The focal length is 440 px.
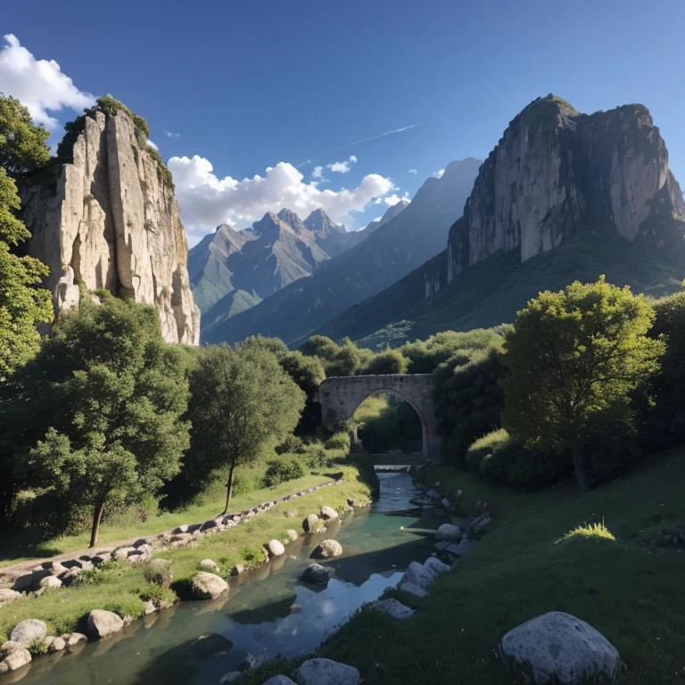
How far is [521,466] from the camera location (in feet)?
79.4

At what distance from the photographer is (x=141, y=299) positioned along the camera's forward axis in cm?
4291

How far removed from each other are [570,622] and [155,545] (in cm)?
1671

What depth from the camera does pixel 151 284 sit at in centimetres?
4547

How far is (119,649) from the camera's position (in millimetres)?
11812

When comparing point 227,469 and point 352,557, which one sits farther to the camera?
point 227,469

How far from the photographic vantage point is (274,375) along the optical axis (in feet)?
112

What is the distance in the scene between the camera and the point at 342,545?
21.6 meters

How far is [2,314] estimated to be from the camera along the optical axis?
14.3 m

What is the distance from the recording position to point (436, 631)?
333 inches

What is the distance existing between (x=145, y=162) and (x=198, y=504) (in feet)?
131

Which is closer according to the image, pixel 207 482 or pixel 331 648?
pixel 331 648

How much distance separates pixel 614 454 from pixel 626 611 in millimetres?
14280

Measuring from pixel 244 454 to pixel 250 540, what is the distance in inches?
215

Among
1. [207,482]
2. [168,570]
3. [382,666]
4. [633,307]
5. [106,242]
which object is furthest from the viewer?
[106,242]

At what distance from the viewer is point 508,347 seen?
2130 centimetres

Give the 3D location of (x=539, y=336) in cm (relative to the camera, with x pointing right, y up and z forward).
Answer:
(903, 27, 2011)

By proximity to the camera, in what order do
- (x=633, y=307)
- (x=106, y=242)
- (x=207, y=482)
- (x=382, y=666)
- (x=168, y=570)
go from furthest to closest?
(x=106, y=242) → (x=207, y=482) → (x=633, y=307) → (x=168, y=570) → (x=382, y=666)

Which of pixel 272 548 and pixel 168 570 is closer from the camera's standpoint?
pixel 168 570

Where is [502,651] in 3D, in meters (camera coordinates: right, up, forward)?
(2.51, -4.85, 6.87)

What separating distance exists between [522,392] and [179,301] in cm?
4328

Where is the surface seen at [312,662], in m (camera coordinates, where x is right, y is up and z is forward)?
(-0.53, -5.62, 7.70)

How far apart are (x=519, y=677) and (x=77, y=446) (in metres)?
16.8
